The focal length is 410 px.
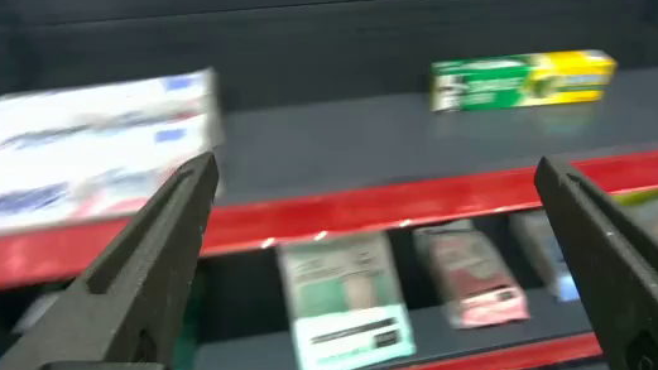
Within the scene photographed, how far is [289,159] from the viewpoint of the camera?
15.40 inches

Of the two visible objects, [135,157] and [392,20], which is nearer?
[135,157]

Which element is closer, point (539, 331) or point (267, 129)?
point (267, 129)

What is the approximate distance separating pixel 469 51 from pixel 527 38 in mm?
95

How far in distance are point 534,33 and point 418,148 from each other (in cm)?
34.0

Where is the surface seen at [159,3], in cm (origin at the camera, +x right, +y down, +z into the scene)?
(-21.0, -22.6, 52.7)

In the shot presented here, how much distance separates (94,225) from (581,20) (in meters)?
0.689

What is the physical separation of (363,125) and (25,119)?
1.000 ft

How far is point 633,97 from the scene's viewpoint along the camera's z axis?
43.4 cm

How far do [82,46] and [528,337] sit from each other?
0.783 meters

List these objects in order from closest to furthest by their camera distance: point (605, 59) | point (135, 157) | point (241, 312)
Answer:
point (135, 157), point (605, 59), point (241, 312)

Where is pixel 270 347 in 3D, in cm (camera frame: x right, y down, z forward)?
(-9.4, 26.7, 67.9)

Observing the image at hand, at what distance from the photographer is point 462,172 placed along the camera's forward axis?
1.164 ft

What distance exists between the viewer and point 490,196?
0.357 metres

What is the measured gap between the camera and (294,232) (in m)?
0.352

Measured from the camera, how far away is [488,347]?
653mm

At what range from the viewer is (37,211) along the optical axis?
0.325 meters

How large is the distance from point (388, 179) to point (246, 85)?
25.2 centimetres

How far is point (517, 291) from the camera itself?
27.03 inches

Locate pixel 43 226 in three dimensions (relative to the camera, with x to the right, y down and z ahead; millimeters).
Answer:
(-223, 33, 334)

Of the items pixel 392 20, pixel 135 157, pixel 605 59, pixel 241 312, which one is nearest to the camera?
pixel 135 157

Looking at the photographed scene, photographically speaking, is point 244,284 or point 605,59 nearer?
point 605,59

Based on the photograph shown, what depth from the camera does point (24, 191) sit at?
0.314m
